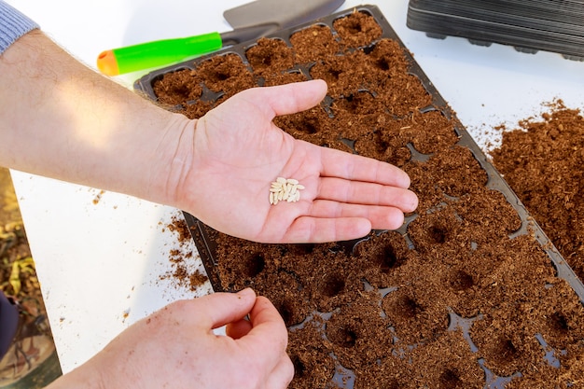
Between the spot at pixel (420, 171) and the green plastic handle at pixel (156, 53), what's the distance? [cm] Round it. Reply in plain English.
Somewhere around 28 centimetres.

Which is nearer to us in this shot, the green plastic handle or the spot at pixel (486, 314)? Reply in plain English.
the spot at pixel (486, 314)

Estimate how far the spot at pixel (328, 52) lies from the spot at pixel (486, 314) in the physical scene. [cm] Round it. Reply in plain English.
I get 28 centimetres.

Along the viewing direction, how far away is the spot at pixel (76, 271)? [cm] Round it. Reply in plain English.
That's 66 centimetres.

